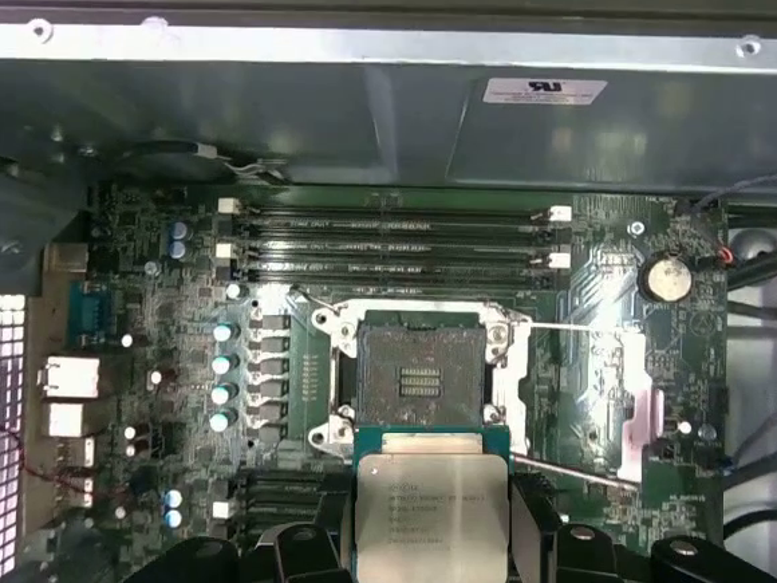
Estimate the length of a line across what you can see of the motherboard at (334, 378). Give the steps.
True size ≈ 28.5 cm
Endpoints: (101, 378), (724, 378)
Size in pixels = 724 − 101 = 623 px
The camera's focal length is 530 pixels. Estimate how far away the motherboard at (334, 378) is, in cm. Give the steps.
Depth = focal length × true size ÷ size in pixels = 530 × 28.5 ÷ 623 = 24.2 cm
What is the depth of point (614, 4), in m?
0.100
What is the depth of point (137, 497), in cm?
24.5
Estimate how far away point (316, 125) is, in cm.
17.2
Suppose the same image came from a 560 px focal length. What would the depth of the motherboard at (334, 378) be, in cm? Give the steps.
Depth = focal length × true size ÷ size in pixels = 560 × 28.5 ÷ 623 = 25.6 cm
